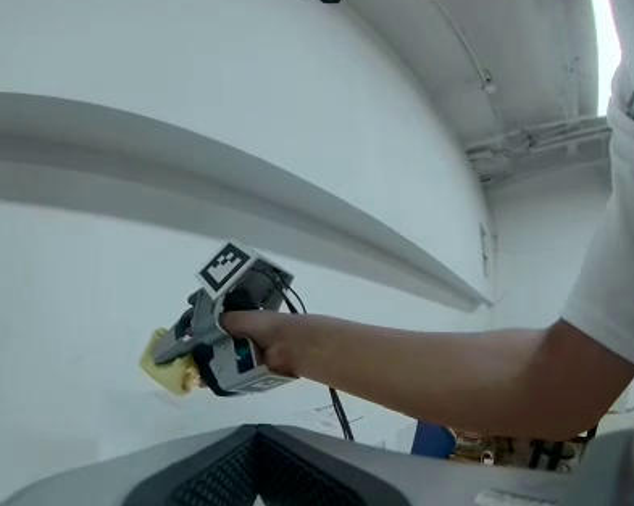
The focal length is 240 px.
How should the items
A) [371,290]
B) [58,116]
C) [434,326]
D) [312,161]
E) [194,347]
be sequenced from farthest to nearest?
1. [434,326]
2. [371,290]
3. [312,161]
4. [58,116]
5. [194,347]

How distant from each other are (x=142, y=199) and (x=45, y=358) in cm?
41.8

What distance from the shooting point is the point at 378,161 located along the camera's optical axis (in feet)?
3.128

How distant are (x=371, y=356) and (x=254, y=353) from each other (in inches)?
4.25

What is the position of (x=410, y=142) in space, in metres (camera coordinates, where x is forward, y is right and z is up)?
(1.322, 0.508, 0.592)

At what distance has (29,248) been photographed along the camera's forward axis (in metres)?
0.282

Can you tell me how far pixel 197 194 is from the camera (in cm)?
58.4

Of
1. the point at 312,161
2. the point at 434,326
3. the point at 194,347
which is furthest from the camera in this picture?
the point at 434,326

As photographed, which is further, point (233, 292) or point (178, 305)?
point (178, 305)

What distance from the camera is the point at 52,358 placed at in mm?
261

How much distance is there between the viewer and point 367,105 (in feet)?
3.434

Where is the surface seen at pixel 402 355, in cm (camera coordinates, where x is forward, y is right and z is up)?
(19.8, 7.6, -8.3)

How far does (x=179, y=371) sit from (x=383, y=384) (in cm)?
22.9

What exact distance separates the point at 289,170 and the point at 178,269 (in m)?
0.356

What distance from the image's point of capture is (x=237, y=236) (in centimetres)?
64.2

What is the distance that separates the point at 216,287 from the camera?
22.9 cm

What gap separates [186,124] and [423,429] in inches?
48.71

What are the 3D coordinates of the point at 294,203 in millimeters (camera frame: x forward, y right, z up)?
(744, -64, 148)

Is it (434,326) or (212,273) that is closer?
(212,273)

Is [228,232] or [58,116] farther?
[228,232]

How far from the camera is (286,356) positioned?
0.704 feet

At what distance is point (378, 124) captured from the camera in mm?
1064

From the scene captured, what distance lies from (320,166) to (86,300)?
65.7cm
